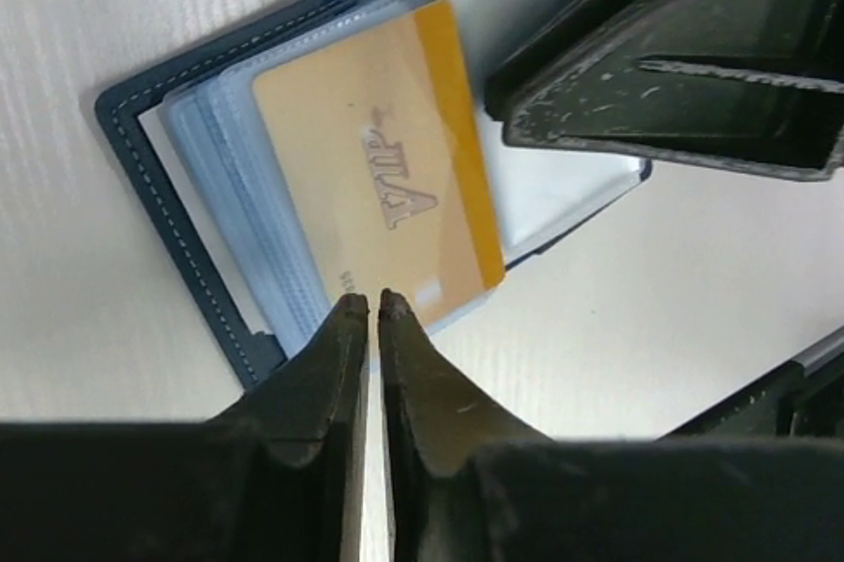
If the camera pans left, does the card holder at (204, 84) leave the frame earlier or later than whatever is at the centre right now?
later
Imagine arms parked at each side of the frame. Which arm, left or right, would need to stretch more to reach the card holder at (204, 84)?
right
